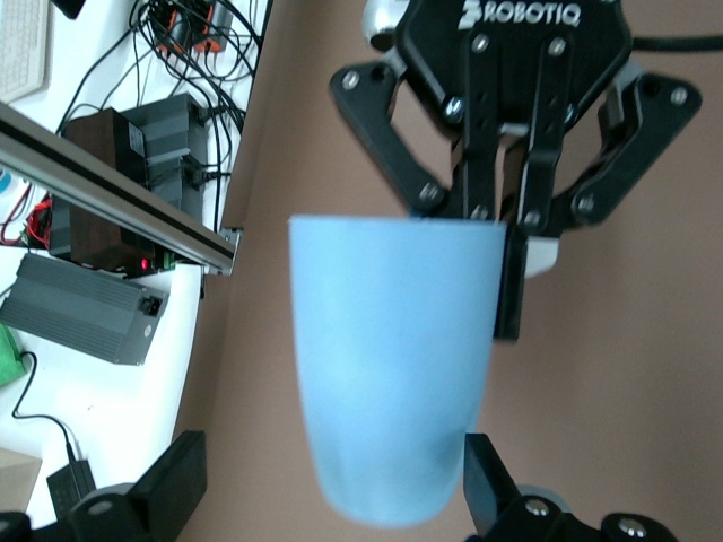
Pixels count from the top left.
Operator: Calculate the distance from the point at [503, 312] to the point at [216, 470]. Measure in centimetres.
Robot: 55.4 centimetres
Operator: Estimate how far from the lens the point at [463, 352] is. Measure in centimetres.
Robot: 15.1 centimetres
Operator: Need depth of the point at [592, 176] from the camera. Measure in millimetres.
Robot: 171 millimetres
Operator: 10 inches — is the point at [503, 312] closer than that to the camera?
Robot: yes
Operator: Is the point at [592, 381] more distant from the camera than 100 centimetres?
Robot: no
